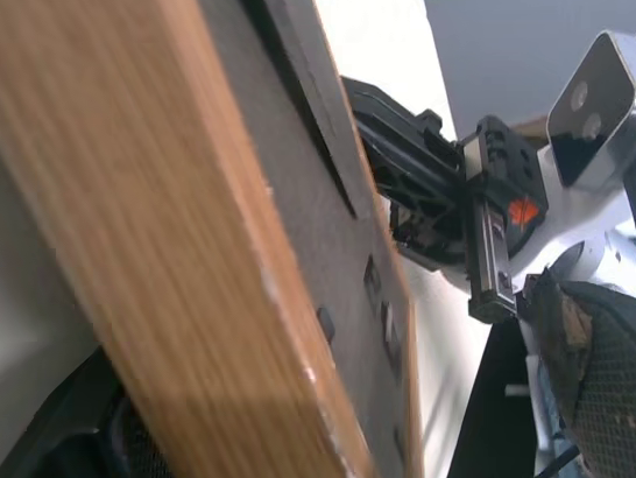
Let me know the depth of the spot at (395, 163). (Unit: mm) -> It's 151 mm away.
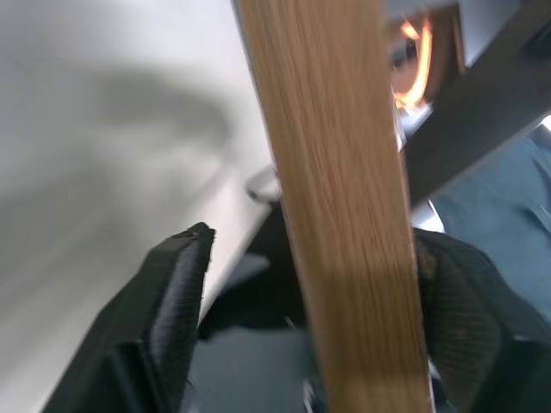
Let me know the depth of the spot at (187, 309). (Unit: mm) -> It's 79 mm away.
